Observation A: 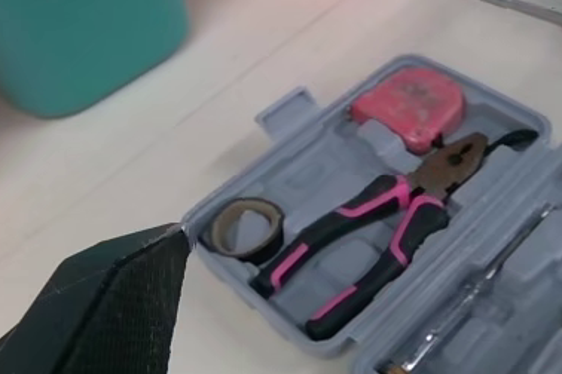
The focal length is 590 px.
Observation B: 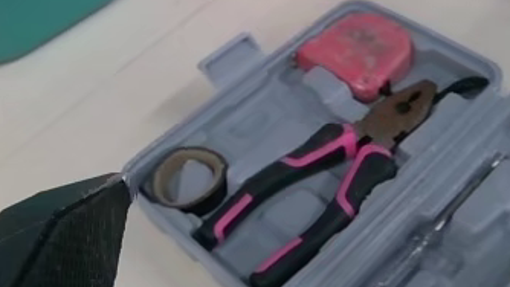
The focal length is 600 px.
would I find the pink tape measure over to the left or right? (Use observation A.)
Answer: right
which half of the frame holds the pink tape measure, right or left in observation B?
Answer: right
